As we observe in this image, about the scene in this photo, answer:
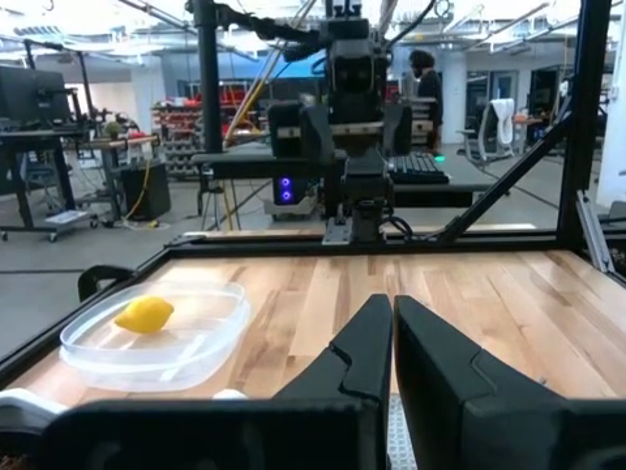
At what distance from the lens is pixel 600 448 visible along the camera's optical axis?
0.110 feet

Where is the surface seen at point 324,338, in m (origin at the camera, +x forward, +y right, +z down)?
(0.528, 0.015, 0.130)

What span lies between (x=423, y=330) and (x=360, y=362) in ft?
0.06

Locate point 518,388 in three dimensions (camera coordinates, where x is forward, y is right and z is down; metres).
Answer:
(0.058, 0.030, 0.022)

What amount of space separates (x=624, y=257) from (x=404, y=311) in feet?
2.81

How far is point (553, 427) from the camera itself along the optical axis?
0.03 meters

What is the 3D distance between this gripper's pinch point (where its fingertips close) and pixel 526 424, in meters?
0.07

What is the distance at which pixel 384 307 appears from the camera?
0.10m

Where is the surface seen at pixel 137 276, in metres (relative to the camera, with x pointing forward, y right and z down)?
(0.737, -0.292, 0.069)

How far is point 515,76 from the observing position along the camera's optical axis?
14.301ft

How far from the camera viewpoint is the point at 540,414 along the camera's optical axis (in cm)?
3.7

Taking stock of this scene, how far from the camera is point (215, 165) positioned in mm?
1151

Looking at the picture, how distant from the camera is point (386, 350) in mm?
73

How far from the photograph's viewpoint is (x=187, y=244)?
2.949 ft

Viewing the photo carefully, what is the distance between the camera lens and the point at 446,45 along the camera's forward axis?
428.5 centimetres
